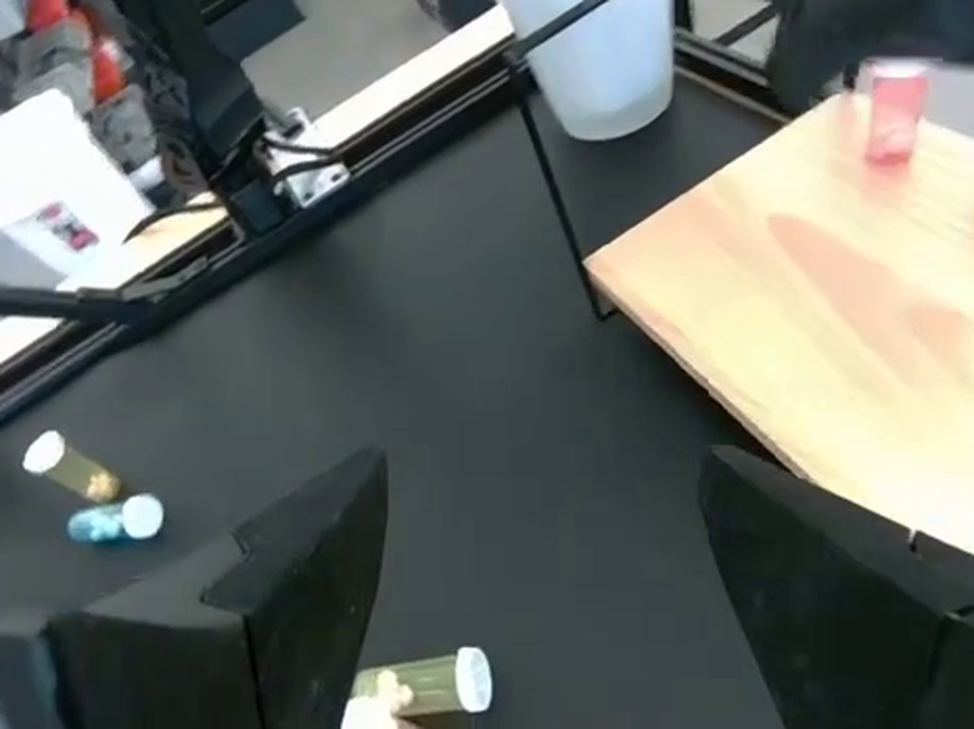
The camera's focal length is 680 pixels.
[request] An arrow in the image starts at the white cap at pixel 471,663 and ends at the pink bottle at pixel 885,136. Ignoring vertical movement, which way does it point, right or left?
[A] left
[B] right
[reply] [B]
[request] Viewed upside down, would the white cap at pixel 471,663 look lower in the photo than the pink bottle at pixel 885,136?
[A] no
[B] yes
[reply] [A]
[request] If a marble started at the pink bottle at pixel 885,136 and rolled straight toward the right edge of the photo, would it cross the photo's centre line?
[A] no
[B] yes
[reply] [A]
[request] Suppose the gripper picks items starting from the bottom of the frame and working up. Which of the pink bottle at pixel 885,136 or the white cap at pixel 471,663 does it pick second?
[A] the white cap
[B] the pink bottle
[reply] [B]
